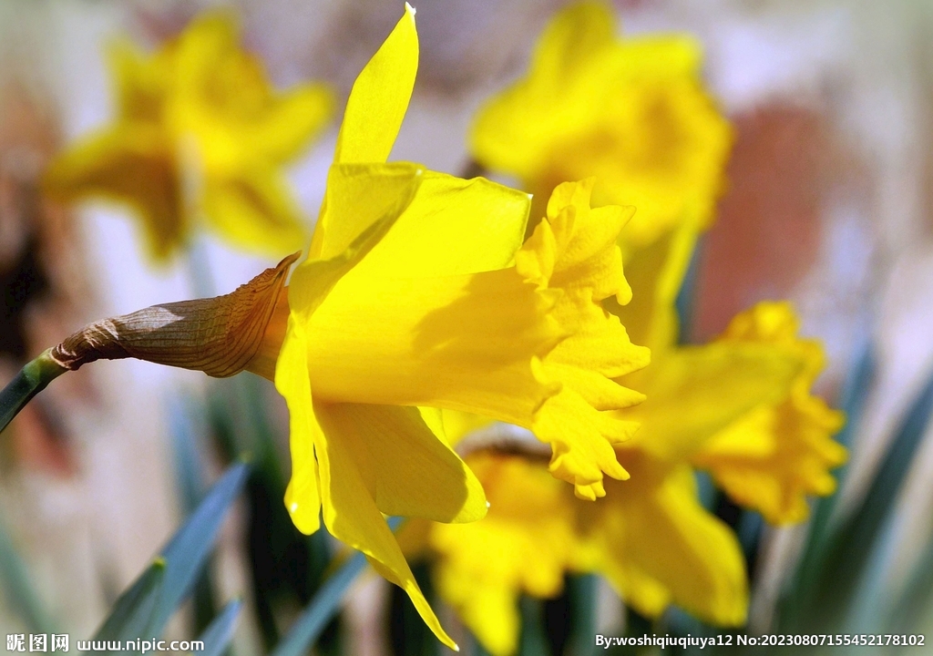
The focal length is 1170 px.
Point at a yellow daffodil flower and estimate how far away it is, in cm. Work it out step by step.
Pixel: (414, 332)
Edges: (31, 369), (628, 299)
Apparent size = sqrt((628 - 31)^2 + (369 - 299)^2) = 601 px
Actual size: about 9.0 cm
Distance from the camera = focal length * actual size / apparent size = 1170 * 9.0 / 601 = 17.5 cm
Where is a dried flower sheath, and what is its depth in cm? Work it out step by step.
Pixel: (188, 330)
Edges: (51, 357), (286, 309)
Apparent size = sqrt((286 - 51)^2 + (357 - 309)^2) = 240 px
Actual size: about 3.4 cm
Distance from the camera = focal length * actual size / apparent size = 1170 * 3.4 / 240 = 16.6 cm
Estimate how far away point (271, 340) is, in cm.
17.5
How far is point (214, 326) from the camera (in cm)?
16.8
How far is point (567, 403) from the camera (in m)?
0.173
